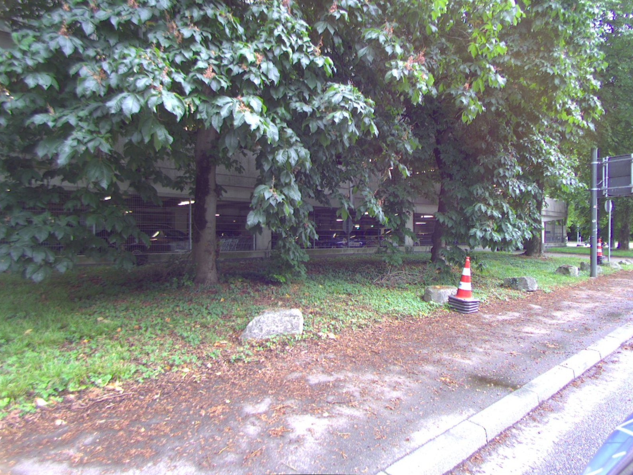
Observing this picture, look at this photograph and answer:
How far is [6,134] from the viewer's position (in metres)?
4.09

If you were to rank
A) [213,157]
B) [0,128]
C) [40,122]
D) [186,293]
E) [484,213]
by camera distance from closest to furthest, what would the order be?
[40,122] < [0,128] < [186,293] < [213,157] < [484,213]

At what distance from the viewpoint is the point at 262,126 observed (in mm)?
3239

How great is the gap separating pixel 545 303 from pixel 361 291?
3.66 meters

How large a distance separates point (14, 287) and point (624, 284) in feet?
46.8

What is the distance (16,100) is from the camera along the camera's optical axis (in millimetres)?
3363

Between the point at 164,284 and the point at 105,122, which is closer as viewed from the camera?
the point at 105,122

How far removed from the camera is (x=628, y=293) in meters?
9.72

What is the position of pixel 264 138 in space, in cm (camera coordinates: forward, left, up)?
(355, 47, 86)

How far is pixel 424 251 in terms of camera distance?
17988mm

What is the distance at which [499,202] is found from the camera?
8.72 metres

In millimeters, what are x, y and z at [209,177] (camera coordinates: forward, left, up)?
(7037, 1935, 1032)

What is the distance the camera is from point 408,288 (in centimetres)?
872

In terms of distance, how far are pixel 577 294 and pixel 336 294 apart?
609 cm

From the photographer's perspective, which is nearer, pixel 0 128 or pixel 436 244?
pixel 0 128

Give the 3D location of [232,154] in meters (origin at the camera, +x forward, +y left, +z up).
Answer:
(3.29, 0.71, 0.67)

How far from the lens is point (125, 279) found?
275 inches

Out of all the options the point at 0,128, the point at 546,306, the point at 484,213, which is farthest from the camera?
the point at 484,213

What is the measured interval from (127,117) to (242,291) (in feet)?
13.3

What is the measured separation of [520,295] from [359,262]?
200 inches

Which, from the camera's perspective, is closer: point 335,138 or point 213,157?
point 335,138

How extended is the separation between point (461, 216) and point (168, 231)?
781cm

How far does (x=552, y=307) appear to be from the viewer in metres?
7.48
